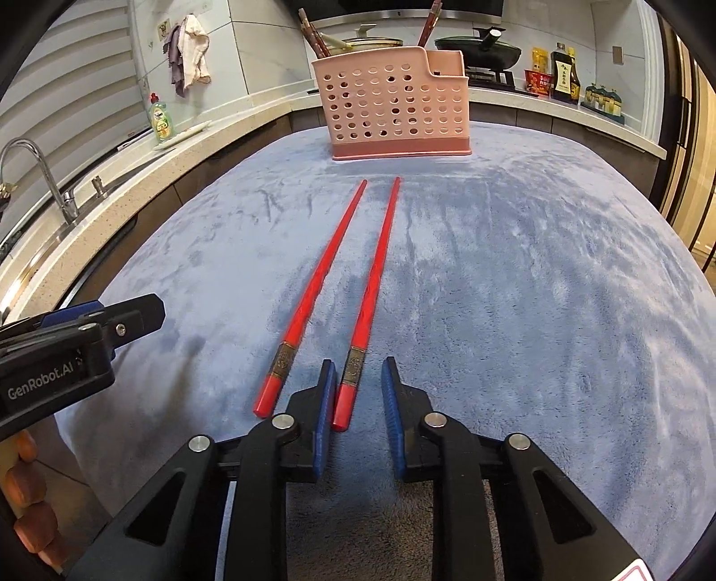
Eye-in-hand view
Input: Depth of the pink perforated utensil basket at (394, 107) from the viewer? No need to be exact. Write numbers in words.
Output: twenty-seven centimetres
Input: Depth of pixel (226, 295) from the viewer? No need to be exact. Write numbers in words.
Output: eighteen centimetres
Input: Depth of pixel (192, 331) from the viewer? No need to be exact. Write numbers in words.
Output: sixteen centimetres
